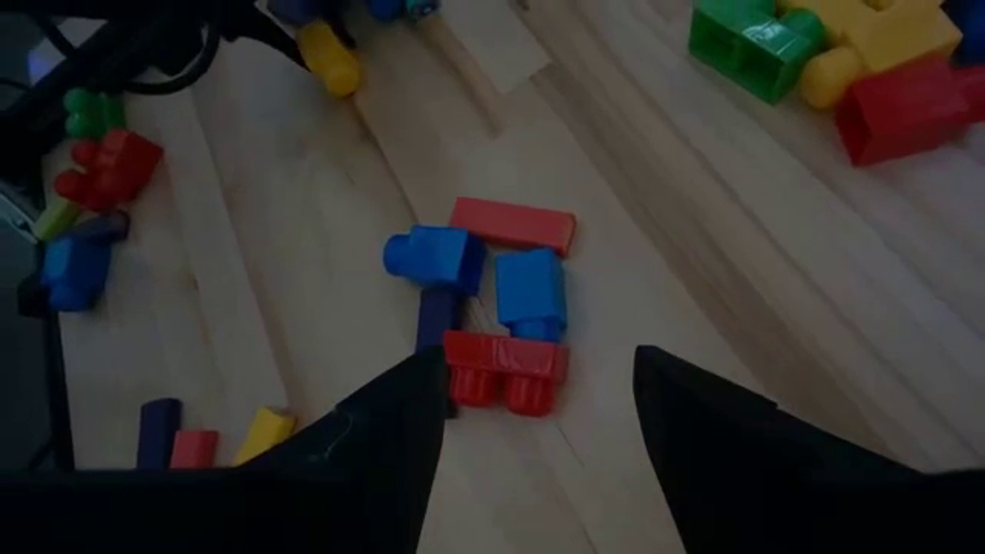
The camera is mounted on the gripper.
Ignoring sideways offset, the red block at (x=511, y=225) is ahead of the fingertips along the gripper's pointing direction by eight inches.
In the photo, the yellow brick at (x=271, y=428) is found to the left of the gripper.
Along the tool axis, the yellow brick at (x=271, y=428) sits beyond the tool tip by seven inches.
